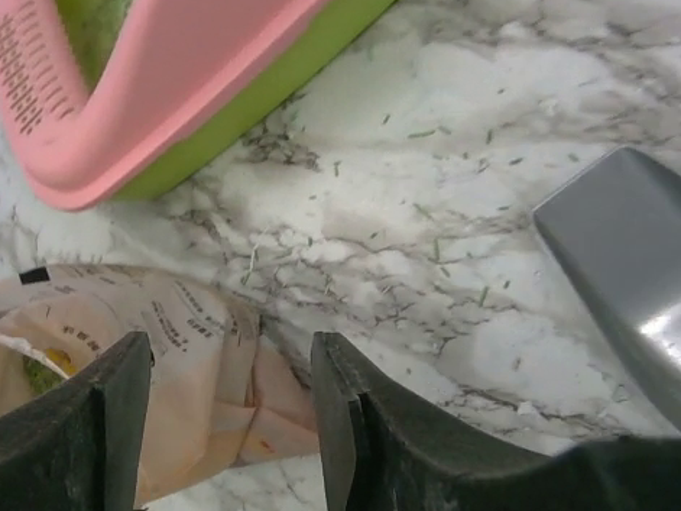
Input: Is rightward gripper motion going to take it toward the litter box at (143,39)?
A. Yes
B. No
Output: B.
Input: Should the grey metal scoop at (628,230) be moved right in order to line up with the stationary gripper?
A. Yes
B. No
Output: B.
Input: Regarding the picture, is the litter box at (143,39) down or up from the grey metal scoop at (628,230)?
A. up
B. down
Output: A.
